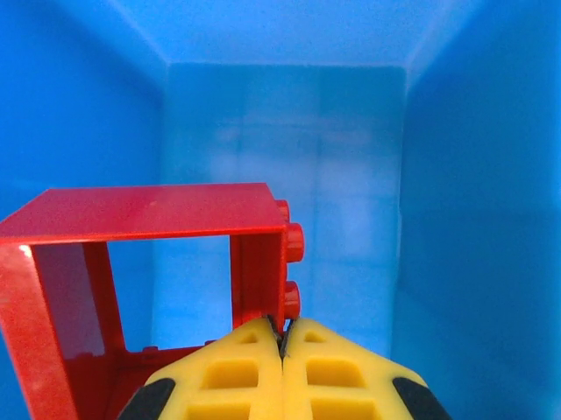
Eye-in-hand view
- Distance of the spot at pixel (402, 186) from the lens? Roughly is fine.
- Somewhere near 0.17 metres.
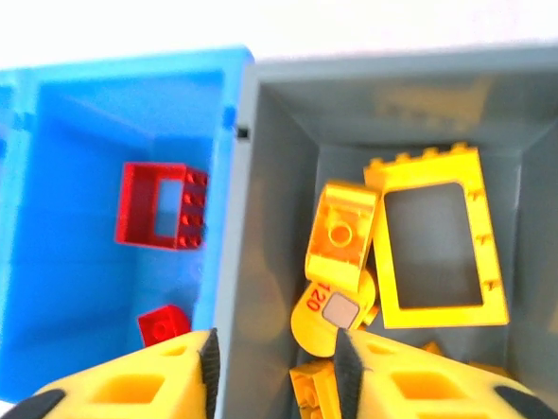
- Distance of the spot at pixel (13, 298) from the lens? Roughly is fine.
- Somewhere near 0.22 metres.
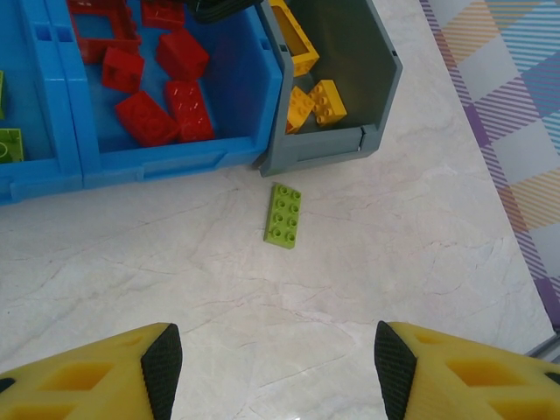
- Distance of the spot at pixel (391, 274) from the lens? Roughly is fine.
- Somewhere near 0.41 metres.
